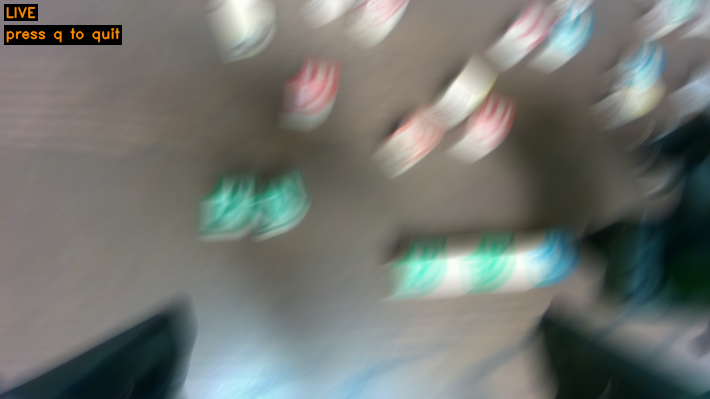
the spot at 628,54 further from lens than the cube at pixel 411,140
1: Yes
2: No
1

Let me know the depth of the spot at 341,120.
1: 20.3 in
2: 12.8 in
2

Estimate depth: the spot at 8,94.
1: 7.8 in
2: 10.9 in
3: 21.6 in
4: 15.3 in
2

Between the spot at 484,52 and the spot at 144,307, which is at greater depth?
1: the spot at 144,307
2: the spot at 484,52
2

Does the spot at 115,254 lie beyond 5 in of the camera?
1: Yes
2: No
1

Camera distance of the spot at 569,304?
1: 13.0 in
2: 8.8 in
1

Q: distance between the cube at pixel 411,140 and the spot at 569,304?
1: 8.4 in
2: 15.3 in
1

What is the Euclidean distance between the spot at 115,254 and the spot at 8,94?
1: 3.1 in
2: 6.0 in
2

